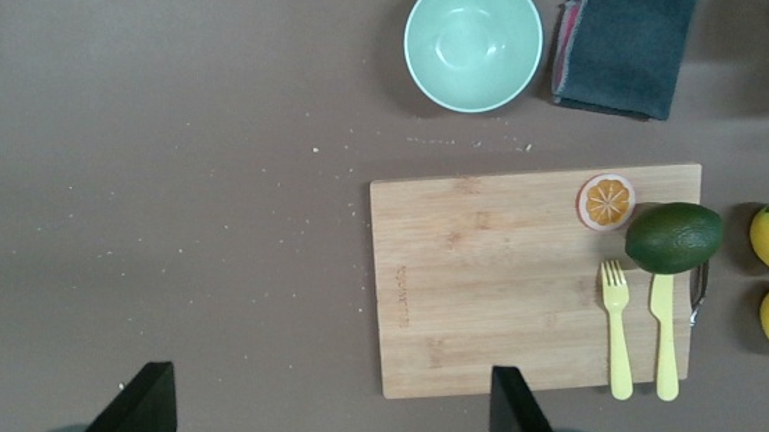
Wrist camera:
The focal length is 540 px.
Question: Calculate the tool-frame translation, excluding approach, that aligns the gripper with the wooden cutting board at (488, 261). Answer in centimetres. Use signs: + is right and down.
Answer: (13.0, 6.2)

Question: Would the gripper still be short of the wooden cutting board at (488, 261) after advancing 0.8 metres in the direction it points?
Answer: No.

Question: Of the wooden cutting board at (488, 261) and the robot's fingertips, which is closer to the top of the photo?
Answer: The wooden cutting board at (488, 261).

